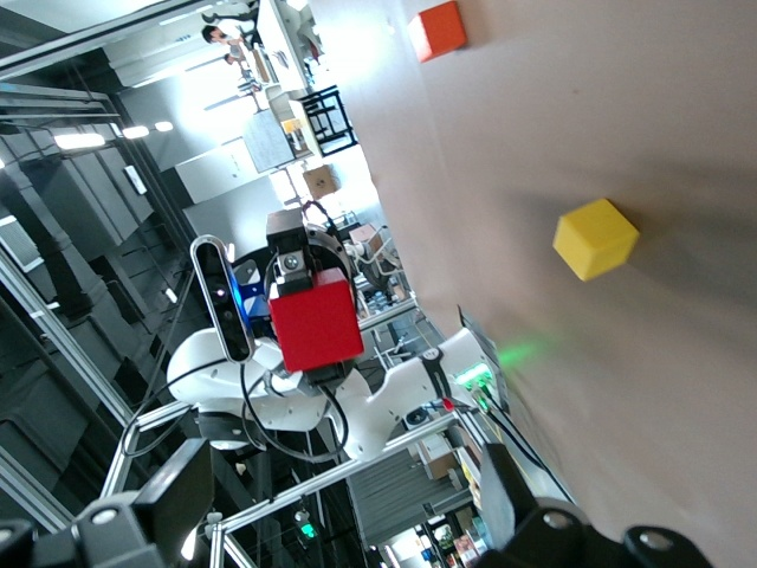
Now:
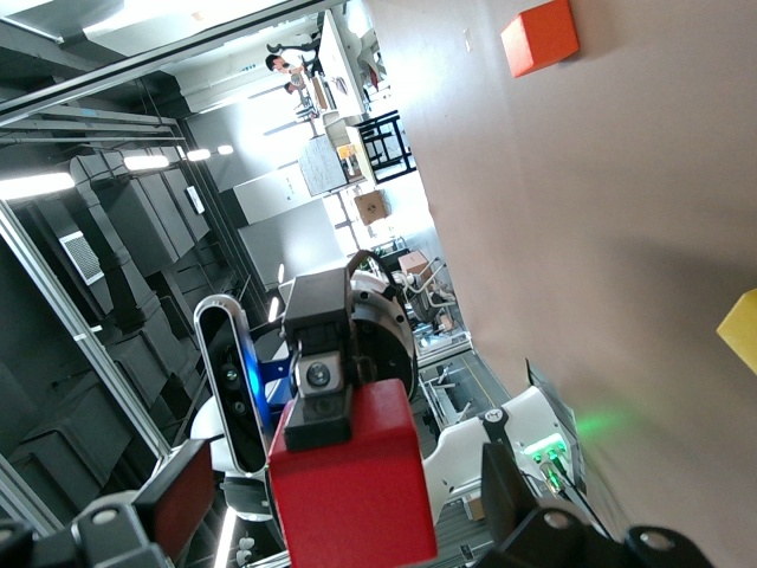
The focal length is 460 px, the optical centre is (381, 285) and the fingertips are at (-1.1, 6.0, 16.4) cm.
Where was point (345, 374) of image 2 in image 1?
[307, 263]
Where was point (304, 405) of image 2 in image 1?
[285, 277]
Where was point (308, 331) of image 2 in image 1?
[282, 240]
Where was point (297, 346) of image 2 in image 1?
[276, 249]
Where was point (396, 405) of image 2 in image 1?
[337, 275]
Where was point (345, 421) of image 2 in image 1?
[310, 280]
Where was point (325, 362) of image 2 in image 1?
[294, 255]
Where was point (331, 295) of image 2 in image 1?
[294, 220]
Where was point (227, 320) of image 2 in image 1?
[215, 252]
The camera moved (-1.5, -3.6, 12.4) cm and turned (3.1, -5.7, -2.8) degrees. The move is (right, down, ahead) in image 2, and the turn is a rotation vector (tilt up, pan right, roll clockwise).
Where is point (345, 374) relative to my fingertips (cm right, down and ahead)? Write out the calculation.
Same point in image 1: (307, 263)
Lens distortion: small
Corrected for the turn = (307, 263) rotated by (-3.1, 5.7, 2.8) degrees = (354, 286)
Shift in y = 286 - 374 = -88 px
Pixels from centre = 286 - 285 = 1 px
Depth = (focal length × move down - pixels from centre × move ahead) / shift = (460 × (-3.6) - 1 × 12.4) / (-88) = (-1656 - 12.4) / (-88) = -1668.4 / (-88) = 19.0 cm
Right of the camera = (x - centre x) × depth / focal length = (345 - 381) × 19.0 / 460 = -1.5 cm
Down from the camera = (y - centre y) × depth / focal length = (374 - 285) × 19.0 / 460 = 3.7 cm
Offset = (right, down, depth) - fingertips = (-1.5, 3.7, 19.0) - (-1.1, 6.0, 16.4) = (-0.4, -2.3, 2.6) cm
Would the fingertips close on that exact spot? no
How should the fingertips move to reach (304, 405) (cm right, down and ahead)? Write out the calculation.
Same point in image 1: (285, 277)
Lens distortion: small
Corrected for the turn = (285, 277) rotated by (-3.1, 5.7, 2.8) degrees = (332, 298)
Shift in y = 298 - 405 = -107 px
Pixels from centre = 298 - 285 = 13 px
Depth = (focal length × move down - pixels from centre × move ahead) / shift = (460 × (-3.6) - 13 × 12.4) / (-107) = (-1656 - 161.2) / (-107) = -1817.2 / (-107) = 17.0 cm
Right of the camera = (x - centre x) × depth / focal length = (304 - 381) × 17.0 / 460 = -2.8 cm
Down from the camera = (y - centre y) × depth / focal length = (405 - 285) × 17.0 / 460 = 4.4 cm
Offset = (right, down, depth) - fingertips = (-2.8, 4.4, 17.0) - (-1.1, 6.0, 16.4) = (-1.7, -1.6, 0.6) cm
Would the fingertips close on that exact spot? maybe
